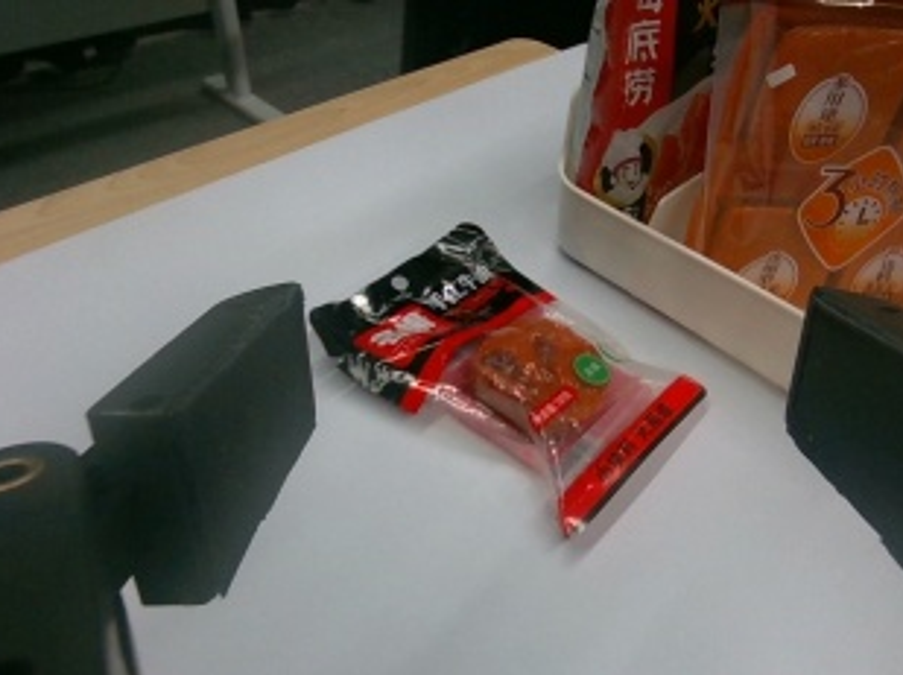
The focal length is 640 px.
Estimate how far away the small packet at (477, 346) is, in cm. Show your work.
Actual size ≈ 15.2 cm
Endpoints: (382, 277), (640, 464)
Size in pixels = √((640 - 382)² + (464 - 277)²) = 319 px
Distance from the camera = focal length · actual size / size in pixels = 640 · 15.2 / 319 = 30.5 cm
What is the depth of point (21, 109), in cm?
165.4
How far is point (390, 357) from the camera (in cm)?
27.6
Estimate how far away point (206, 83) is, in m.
1.810
